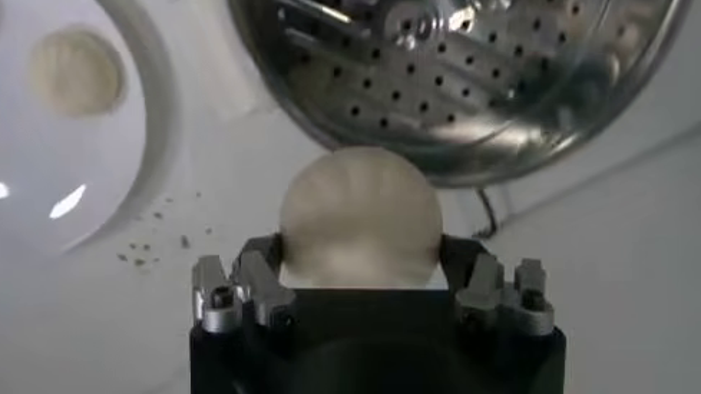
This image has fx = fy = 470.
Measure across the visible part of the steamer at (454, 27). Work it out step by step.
Real span ≈ 28.7 cm
Endpoints: (235, 27), (677, 27)
Span in the image = 677 - 235 = 442 px
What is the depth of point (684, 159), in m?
0.580
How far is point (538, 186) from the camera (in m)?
0.568
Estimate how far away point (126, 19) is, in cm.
45.7
